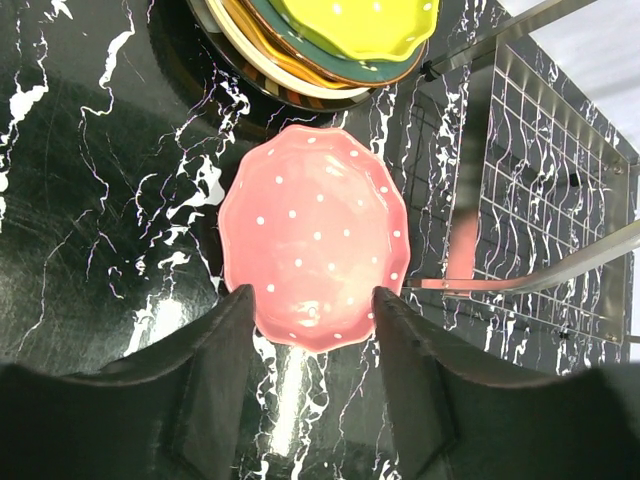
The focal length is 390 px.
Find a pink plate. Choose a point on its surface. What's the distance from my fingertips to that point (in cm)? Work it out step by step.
Where the fingertips would meet: at (316, 294), depth ≈ 14.9 cm
Pink plate: at (314, 232), depth ≈ 34.9 cm
Ahead = object depth - fingertip depth = 34.9 - 14.9 = 20.0 cm
Right of the fingertips ≈ -0.4 cm
Down from the fingertips ≈ -2.9 cm
Distance = sqrt(ahead^2 + right^2 + down^2) = sqrt(20.0^2 + (-0.4)^2 + (-2.9)^2) = 20.2 cm
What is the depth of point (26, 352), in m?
0.24
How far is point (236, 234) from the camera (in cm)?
30.5
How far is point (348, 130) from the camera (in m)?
0.39
